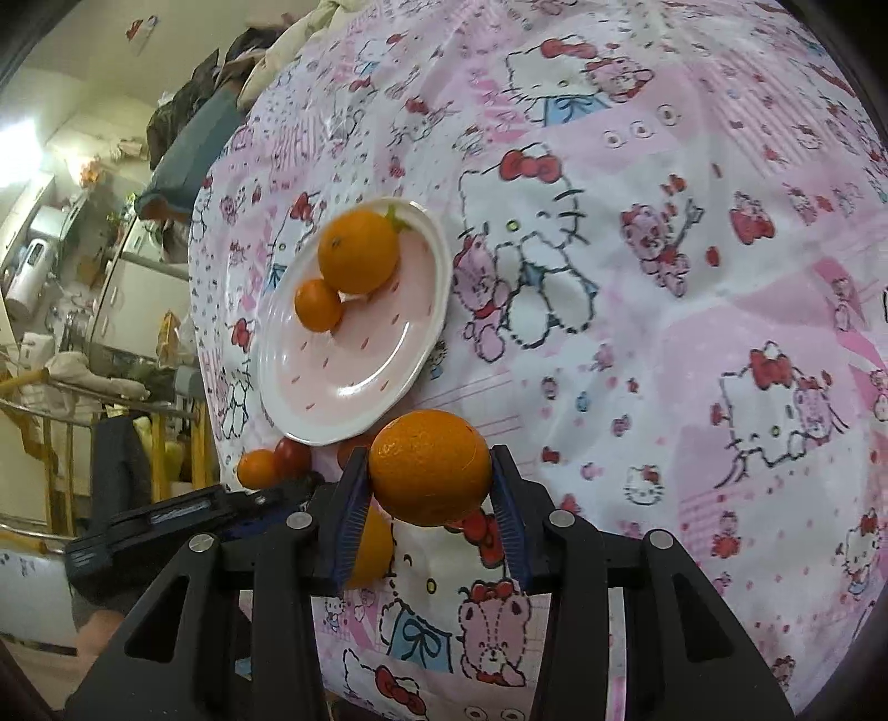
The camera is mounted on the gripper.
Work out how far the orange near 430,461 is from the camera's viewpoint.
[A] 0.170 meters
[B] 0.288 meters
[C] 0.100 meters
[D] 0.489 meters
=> C
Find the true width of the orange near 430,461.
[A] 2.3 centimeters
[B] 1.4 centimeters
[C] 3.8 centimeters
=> C
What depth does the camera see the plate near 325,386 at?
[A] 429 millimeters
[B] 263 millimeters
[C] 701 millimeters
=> B
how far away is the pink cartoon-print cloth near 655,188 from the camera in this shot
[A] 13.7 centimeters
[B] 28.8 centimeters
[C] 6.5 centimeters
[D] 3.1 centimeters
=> A
